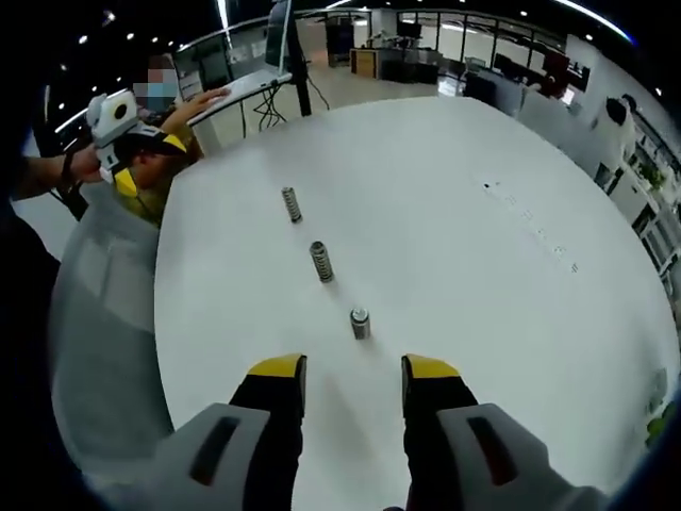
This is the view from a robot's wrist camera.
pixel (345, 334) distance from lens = 0.218 meters.
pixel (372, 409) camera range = 0.175 meters.
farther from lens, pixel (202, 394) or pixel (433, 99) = Pixel (433, 99).
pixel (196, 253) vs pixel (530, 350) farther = Pixel (196, 253).
